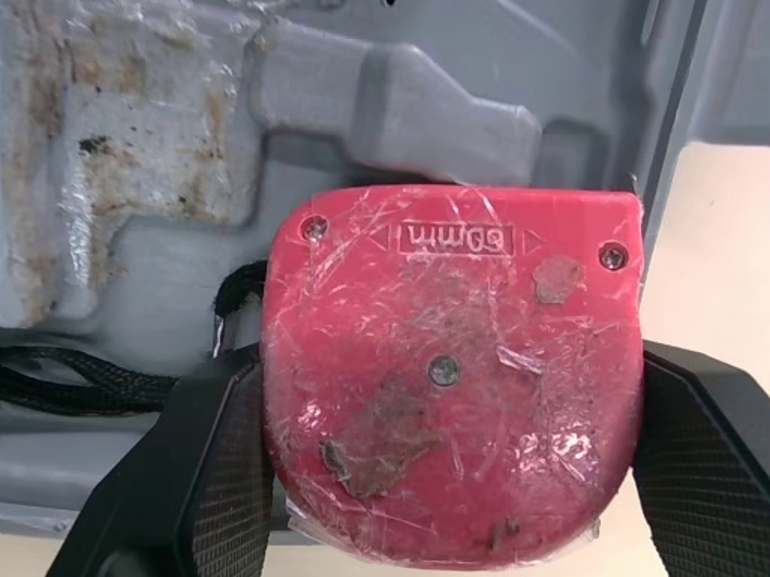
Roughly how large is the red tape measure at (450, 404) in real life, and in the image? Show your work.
Physical size: about 5.6 cm
Endpoints: (450, 186), (450, 567)
Apparent size = 567 - 186 = 381 px
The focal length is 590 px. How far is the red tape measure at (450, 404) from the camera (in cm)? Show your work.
Depth = focal length * physical size / apparent size = 590 * 5.6 / 381 = 8.7 cm
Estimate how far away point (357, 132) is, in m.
0.100
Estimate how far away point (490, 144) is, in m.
0.101
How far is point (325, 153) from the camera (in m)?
0.103
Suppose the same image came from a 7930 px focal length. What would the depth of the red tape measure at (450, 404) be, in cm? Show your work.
Depth = focal length * physical size / apparent size = 7930 * 5.6 / 381 = 116.6 cm
